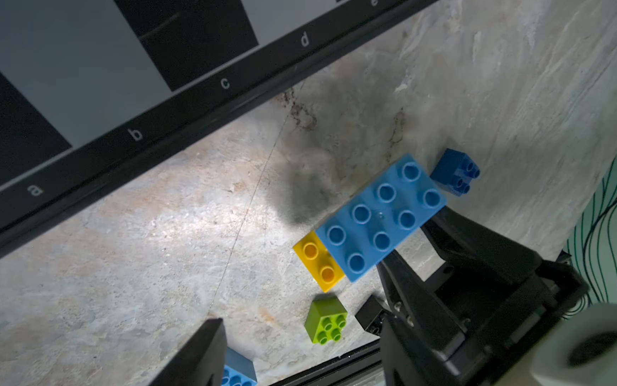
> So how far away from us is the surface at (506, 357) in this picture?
Roughly 0.138 m
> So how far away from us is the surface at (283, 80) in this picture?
Roughly 0.106 m
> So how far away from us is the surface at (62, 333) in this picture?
Roughly 0.144 m
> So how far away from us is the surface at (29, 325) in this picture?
Roughly 0.134 m
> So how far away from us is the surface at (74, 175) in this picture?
Roughly 0.087 m
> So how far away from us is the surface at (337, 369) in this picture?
Roughly 0.300 m
